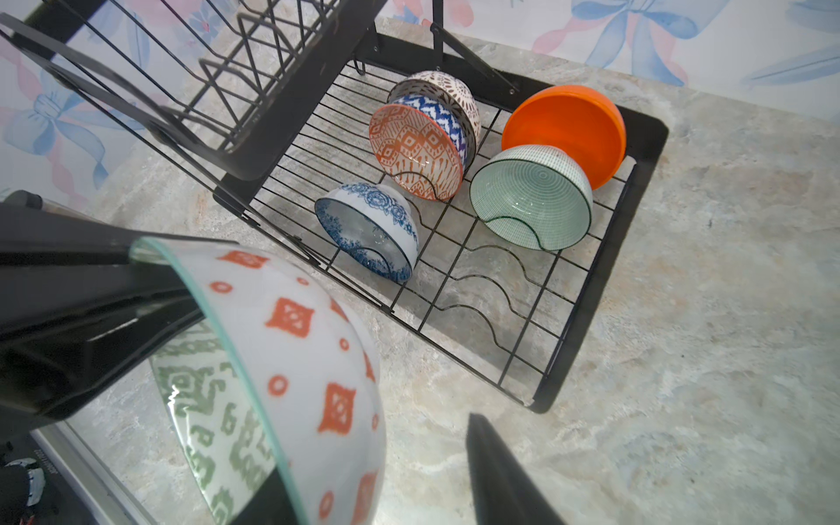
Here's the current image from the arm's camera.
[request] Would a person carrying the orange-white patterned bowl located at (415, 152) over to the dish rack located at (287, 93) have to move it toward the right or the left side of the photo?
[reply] left
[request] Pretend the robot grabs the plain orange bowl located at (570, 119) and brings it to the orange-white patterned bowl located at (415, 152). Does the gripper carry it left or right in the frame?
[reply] left
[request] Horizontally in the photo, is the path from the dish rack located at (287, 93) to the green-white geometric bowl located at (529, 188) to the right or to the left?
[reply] right
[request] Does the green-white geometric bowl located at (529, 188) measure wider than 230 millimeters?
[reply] No.
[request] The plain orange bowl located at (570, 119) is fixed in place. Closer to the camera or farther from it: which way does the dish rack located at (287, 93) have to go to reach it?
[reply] farther
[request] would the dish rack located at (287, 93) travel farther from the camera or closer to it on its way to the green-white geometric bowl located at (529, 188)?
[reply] farther
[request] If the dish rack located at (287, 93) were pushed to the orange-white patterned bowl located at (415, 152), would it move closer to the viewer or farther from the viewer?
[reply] farther
